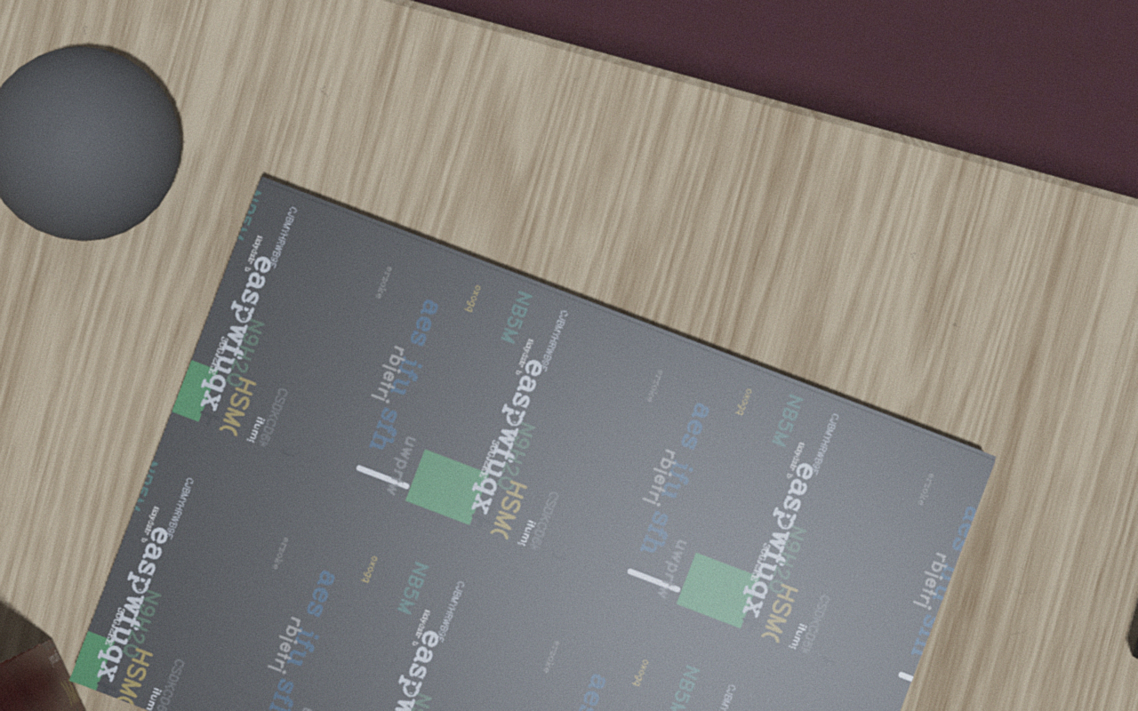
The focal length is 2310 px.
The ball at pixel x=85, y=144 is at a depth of 49.0 centimetres.
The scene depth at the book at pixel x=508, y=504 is 51.6 centimetres.
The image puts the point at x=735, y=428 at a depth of 51.6 centimetres.
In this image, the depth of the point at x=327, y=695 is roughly 51.6 centimetres.
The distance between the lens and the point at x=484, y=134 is 53.3 centimetres.
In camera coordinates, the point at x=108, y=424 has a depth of 53.3 centimetres.
